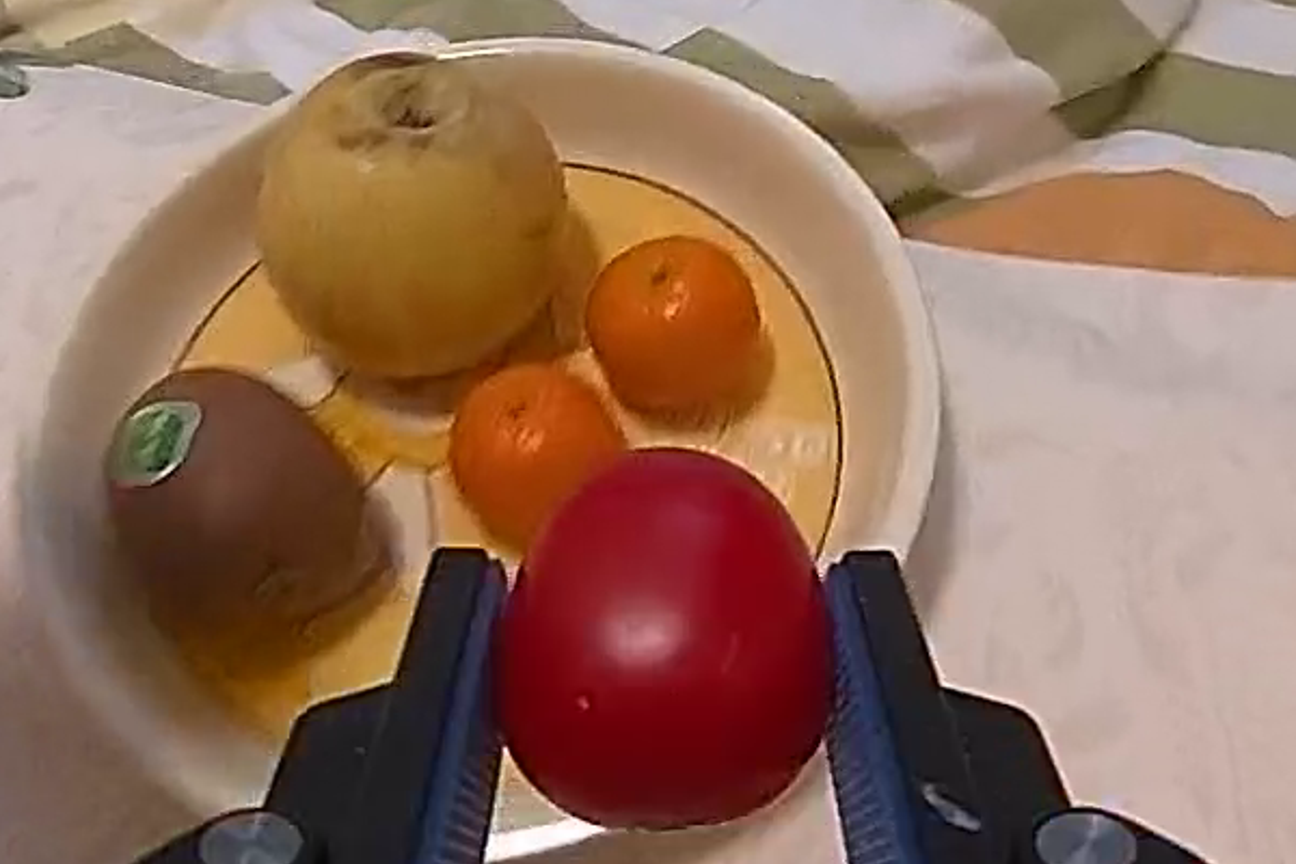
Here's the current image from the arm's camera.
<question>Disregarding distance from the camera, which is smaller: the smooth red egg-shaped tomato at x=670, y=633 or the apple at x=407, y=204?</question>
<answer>the smooth red egg-shaped tomato</answer>
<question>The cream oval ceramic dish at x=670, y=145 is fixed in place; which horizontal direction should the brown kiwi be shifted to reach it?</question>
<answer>right</answer>
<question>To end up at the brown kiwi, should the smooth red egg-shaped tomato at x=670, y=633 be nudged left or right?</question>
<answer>left</answer>
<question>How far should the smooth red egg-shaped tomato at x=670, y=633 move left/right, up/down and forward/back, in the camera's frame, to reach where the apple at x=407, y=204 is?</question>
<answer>left 53 mm, up 41 mm and forward 171 mm</answer>
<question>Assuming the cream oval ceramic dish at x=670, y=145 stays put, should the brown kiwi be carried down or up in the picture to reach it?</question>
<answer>up</answer>
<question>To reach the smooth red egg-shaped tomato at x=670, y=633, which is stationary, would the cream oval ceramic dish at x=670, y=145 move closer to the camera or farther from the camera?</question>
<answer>closer</answer>
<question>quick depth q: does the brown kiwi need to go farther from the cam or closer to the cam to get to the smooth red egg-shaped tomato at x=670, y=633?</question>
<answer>closer</answer>
